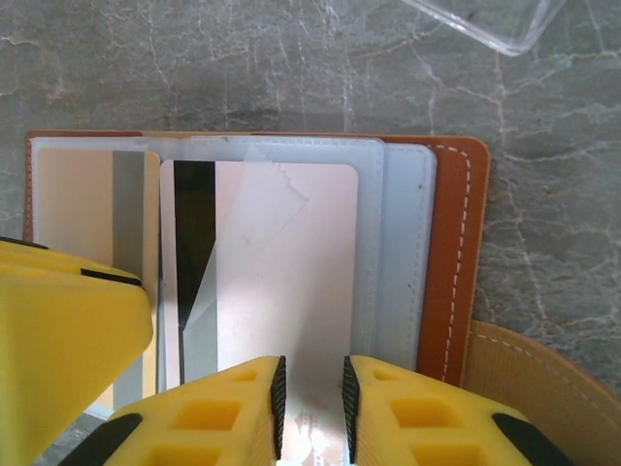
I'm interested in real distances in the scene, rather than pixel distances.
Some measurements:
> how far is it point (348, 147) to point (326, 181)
About 0.9 cm
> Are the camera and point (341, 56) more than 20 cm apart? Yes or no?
No
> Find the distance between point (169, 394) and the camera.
About 7.0 cm
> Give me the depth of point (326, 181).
About 8.8 cm
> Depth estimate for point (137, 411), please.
About 6.5 cm
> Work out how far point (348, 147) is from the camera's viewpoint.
About 8.6 cm
